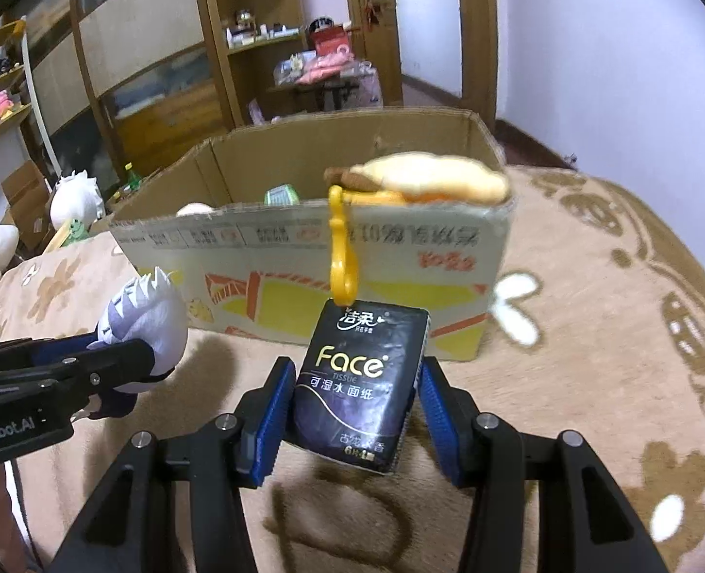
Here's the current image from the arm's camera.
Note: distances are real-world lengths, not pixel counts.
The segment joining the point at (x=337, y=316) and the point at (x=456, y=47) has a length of 231.3 centimetres.
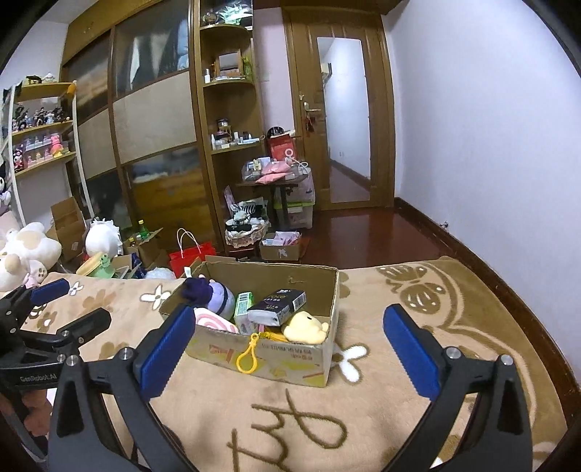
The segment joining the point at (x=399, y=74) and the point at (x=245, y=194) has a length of 174.8 centimetres.
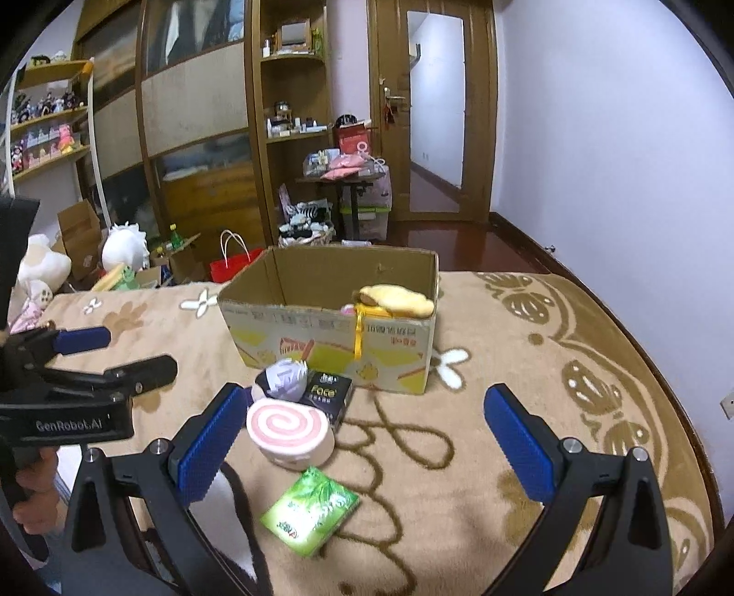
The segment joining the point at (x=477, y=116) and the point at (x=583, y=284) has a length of 135.5 centimetres.
